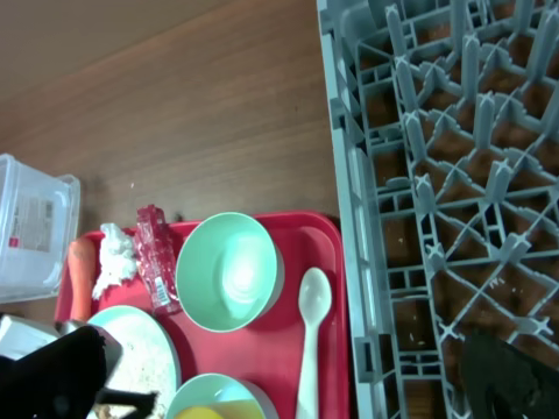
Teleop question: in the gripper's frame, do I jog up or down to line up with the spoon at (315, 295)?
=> Move the gripper down.
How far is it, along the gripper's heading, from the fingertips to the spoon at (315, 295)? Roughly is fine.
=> Close to 0.23 metres.
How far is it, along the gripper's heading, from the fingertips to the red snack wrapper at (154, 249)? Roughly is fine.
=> Close to 0.31 metres.
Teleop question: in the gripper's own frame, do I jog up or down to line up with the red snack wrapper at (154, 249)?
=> You'd move down.
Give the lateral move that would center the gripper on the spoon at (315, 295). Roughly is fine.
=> Should be 0.03 metres to the right.
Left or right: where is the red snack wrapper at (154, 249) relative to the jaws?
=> Left, judging by the image.
